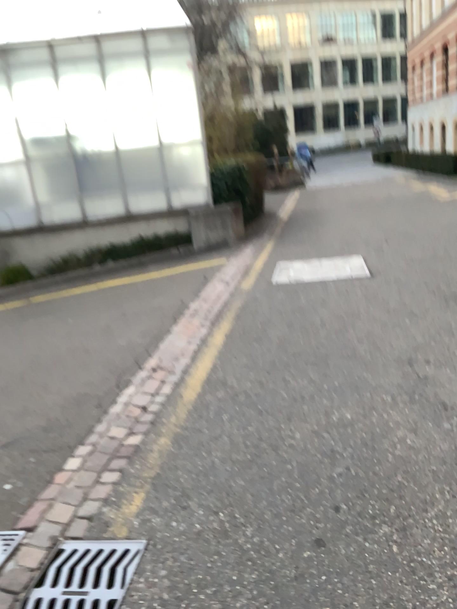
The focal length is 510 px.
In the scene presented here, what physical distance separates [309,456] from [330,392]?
0.67 m

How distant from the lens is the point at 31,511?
2.23m

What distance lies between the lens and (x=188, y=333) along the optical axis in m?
4.41

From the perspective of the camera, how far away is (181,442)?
269 centimetres

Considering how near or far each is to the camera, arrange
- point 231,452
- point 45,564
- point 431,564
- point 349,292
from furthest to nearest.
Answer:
point 349,292, point 231,452, point 45,564, point 431,564

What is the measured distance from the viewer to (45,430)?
119 inches

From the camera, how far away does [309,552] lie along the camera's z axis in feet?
6.05

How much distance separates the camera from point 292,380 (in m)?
3.25

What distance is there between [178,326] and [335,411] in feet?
6.98

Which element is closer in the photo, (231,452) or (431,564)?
(431,564)

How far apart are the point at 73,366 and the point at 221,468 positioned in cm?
200

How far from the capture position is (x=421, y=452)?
2.32 meters

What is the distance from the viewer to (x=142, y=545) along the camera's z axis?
1998mm

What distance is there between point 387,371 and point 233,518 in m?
1.55

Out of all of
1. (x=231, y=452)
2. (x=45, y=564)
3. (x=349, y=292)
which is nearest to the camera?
(x=45, y=564)

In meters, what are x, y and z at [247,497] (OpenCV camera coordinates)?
(0.09, 0.85, 2.18)

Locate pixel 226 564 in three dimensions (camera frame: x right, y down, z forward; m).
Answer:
(0.00, 0.96, 1.84)

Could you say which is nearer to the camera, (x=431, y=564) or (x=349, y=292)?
(x=431, y=564)

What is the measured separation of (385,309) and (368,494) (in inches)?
97.5

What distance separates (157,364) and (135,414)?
771 millimetres

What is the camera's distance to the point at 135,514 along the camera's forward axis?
2182mm

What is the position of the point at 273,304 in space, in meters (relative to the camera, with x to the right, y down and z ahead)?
(0.44, 0.06, 4.86)
